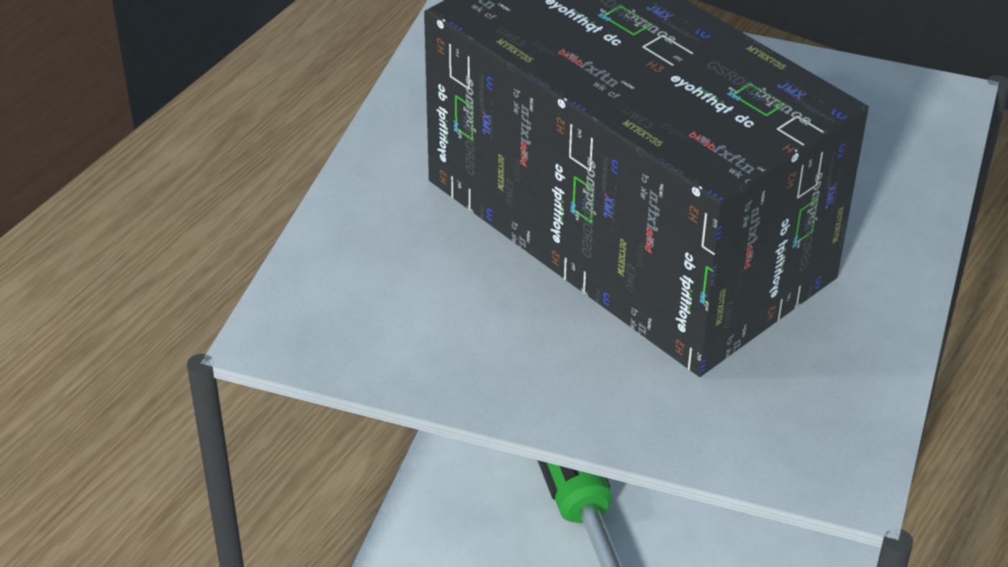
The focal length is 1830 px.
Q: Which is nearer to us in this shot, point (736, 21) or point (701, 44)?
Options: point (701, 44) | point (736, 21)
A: point (701, 44)
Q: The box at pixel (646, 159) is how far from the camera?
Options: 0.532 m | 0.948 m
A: 0.532 m
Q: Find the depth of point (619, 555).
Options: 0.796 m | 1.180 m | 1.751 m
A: 0.796 m
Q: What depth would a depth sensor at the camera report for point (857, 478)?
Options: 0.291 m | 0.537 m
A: 0.537 m
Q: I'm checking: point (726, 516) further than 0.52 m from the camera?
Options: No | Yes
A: Yes
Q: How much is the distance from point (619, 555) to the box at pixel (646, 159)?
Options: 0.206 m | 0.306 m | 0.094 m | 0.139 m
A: 0.306 m
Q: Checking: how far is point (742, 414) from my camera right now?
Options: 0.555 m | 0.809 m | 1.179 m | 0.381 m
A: 0.555 m
